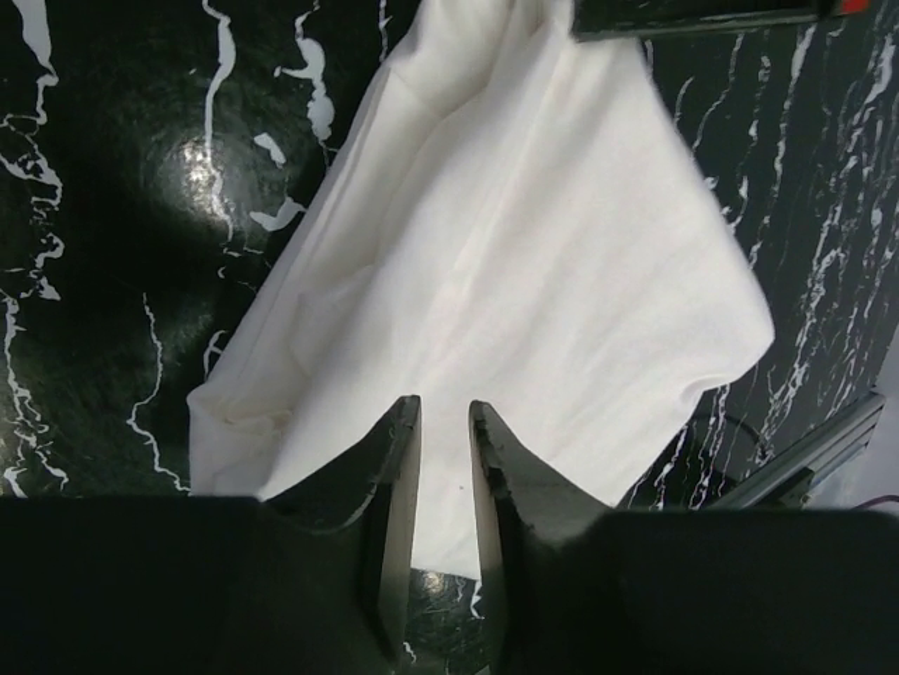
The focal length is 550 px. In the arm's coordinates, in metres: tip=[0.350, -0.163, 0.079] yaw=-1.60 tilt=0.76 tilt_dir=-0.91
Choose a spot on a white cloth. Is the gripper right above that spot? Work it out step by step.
White cloth: at (520, 246)
Going straight down, the gripper lands at: (384, 369)
Error right in the image ≈ 0.063 m
Error up in the image ≈ 0.030 m
Image right, in the arm's axes = (cos(yaw), sin(yaw)) = (cos(-1.60), sin(-1.60)) = (-0.029, -1.000)
Image up, in the arm's axes = (-sin(yaw), cos(yaw)) = (1.000, -0.029)
Move = error right × image right + error up × image up = 0.063 × (-0.029, -1.000) + 0.030 × (1.000, -0.029) = (0.028, -0.064) m
Target = tip + move = (0.350, -0.163) + (0.028, -0.064) = (0.378, -0.227) m
Distance to move = √(0.028² + (-0.064)²) = 0.070 m
Lined up (within 0.02 m)? 0.070 ≥ 0.02, so no
